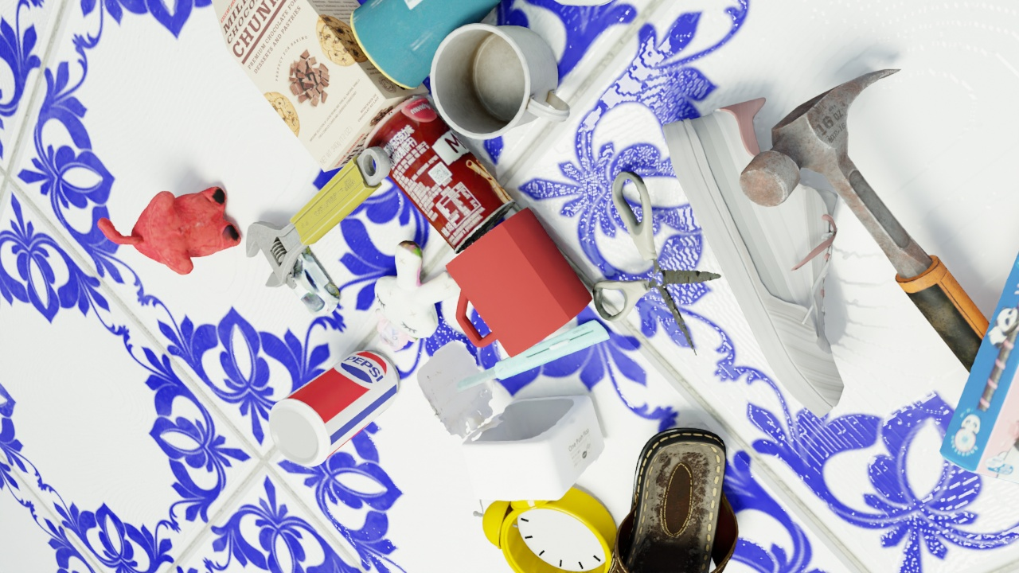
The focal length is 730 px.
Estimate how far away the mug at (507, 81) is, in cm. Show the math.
Endpoints: (429, 81), (558, 81)
True size ≈ 10.1 cm
Apparent size = 558 − 429 = 129 px
Distance = focal length × true size ÷ apparent size = 730 × 10.1 ÷ 129 = 57.2 cm
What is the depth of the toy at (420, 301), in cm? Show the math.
Endpoints: (447, 272), (388, 346)
True size ≈ 9.2 cm
Apparent size = √((447 − 388)² + (346 − 272)²) = 95 px
Distance = focal length × true size ÷ apparent size = 730 × 9.2 ÷ 95 = 70.7 cm
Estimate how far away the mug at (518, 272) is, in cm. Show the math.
Endpoints: (460, 326), (561, 252)
True size ≈ 10.8 cm
Apparent size = √((561 − 460)² + (326 − 252)²) = 125 px
Distance = focal length × true size ÷ apparent size = 730 × 10.8 ÷ 125 = 63.1 cm
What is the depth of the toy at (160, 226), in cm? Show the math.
Endpoints: (111, 241), (224, 190)
True size ≈ 13.1 cm
Apparent size = √((224 − 111)² + (241 − 190)²) = 124 px
Distance = focal length × true size ÷ apparent size = 730 × 13.1 ÷ 124 = 77.1 cm
